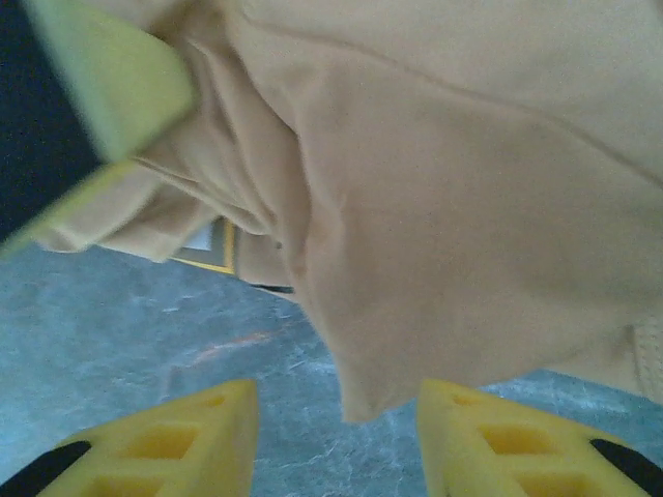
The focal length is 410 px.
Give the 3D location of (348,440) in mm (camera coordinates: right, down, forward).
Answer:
(6, 87, 179)

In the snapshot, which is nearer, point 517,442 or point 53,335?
point 517,442

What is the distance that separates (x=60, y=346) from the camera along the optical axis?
0.267 meters

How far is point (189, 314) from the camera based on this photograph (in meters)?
0.209

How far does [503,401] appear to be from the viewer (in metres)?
0.077

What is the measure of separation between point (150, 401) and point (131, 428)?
192mm

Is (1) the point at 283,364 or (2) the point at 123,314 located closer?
(1) the point at 283,364

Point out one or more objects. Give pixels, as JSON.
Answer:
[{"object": "shirt", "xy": [414, 207]}]

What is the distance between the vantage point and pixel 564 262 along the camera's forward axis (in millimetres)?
122

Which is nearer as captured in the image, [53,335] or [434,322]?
[434,322]

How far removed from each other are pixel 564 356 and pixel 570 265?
0.032m

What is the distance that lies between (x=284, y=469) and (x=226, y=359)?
0.061 meters

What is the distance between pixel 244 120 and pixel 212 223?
2.64 inches

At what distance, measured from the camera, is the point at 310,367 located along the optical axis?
0.181 m

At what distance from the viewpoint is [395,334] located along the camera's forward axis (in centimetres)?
13.3

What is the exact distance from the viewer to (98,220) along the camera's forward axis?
0.197 meters

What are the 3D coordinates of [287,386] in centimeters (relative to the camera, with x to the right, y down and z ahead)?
(-2.3, 6.6, 18.9)

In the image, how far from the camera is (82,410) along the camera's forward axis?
0.885ft
